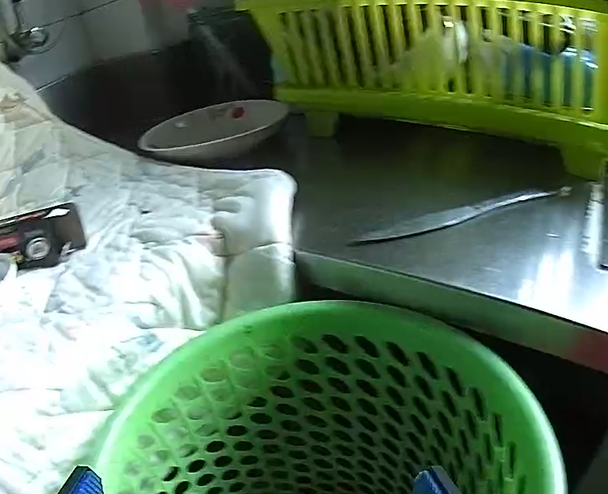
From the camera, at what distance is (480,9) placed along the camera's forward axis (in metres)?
0.388

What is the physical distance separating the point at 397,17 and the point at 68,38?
605 mm

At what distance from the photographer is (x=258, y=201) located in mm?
380

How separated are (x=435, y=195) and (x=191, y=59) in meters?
0.531

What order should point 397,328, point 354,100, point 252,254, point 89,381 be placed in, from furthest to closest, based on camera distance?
point 354,100
point 252,254
point 397,328
point 89,381

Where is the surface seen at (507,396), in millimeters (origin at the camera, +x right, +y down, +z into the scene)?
(122, 82, 259)

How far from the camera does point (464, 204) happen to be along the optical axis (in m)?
0.388

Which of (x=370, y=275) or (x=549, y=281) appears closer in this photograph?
(x=549, y=281)

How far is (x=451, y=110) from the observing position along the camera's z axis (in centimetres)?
45.4

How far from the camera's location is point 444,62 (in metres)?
0.439

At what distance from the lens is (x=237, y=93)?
2.499ft

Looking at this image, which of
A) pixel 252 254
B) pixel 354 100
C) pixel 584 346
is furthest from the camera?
pixel 354 100

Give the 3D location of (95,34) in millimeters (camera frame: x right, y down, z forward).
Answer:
(-357, -403, 768)

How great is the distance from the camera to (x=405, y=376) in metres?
0.334

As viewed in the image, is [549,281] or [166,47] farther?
[166,47]

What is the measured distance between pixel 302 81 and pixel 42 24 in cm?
49.5

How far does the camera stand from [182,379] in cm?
31.6

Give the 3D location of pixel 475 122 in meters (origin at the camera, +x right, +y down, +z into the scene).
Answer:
(0.167, -0.127, 0.448)

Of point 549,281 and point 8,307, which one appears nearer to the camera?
point 549,281

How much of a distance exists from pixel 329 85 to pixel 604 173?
0.993 feet

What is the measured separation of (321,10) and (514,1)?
193 mm

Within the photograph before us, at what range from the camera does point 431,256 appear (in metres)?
0.333

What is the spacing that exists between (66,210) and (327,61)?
304 mm
